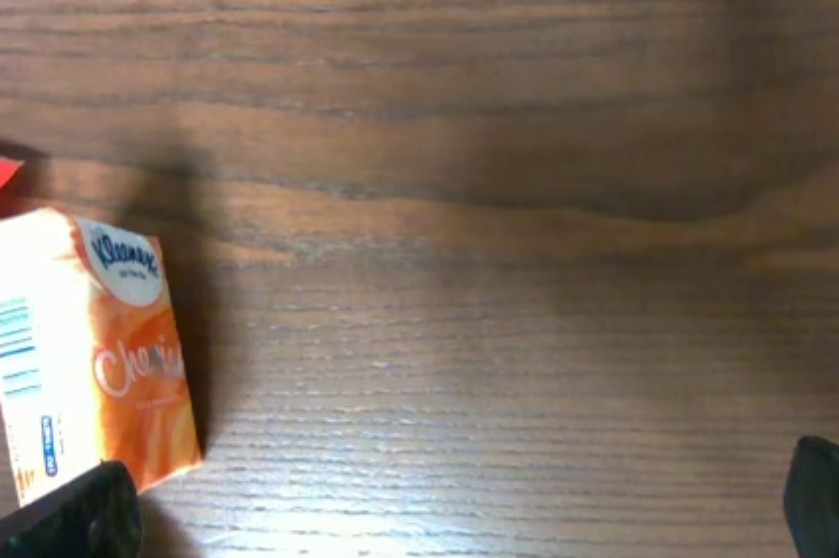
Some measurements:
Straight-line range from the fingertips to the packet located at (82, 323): 109 mm.
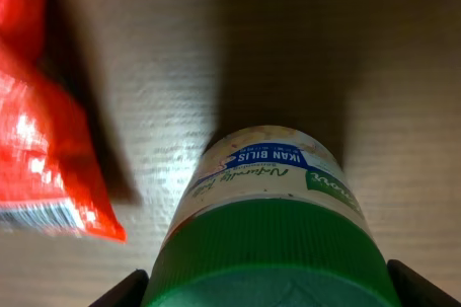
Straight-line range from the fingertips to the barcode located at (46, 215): 87 mm.
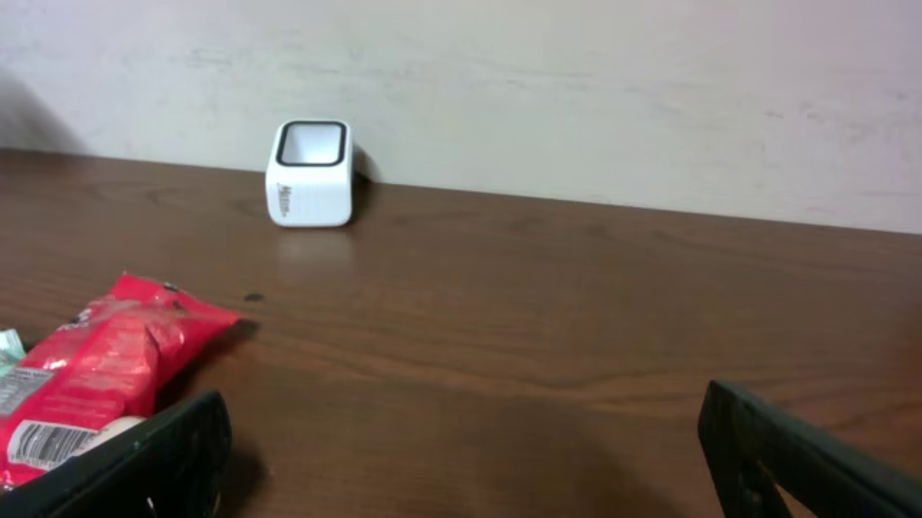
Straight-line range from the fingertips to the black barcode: 256 mm.
